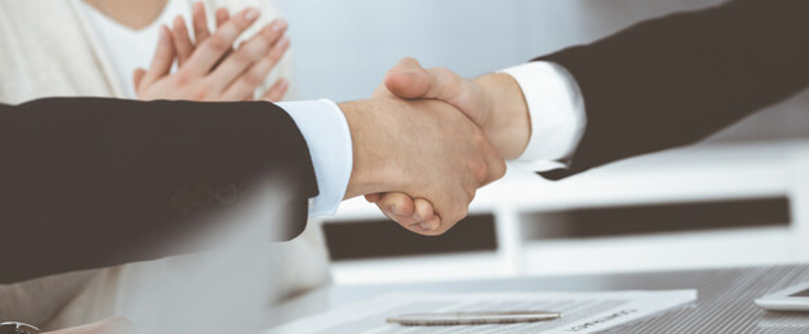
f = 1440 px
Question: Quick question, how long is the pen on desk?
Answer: I'd guess 130 millimetres.

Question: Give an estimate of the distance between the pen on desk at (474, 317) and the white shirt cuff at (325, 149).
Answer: approx 170 millimetres

